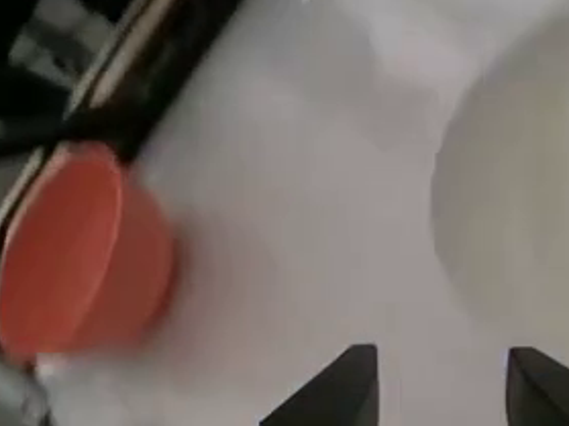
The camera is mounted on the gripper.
(1) Distance of point (533, 392) relative to point (78, 396)?
A. 89.2 cm B. 56.3 cm
Solution: B.
(2) What's the distance to point (533, 392) from the camera position?
A. 8.0 cm B. 15.3 cm
Solution: A.
(3) Need depth of point (78, 396) from the camera.
A. 58.6 cm B. 29.2 cm
Solution: A.
(4) Compared with point (56, 329), is point (421, 263) closer to the camera?
A. Yes B. No
Solution: A.
(5) Tell me the distance between the camera and point (553, 412).
A. 16.0 cm B. 10.8 cm C. 4.9 cm D. 7.3 cm
Solution: D.
(6) For this image, is point (484, 33) less than 29 cm away from the camera?
A. Yes B. No
Solution: B.
(7) Estimate, in the real 3D scene, the distance from point (357, 47) to point (421, 263).
A. 18.7 cm B. 8.8 cm
Solution: A.
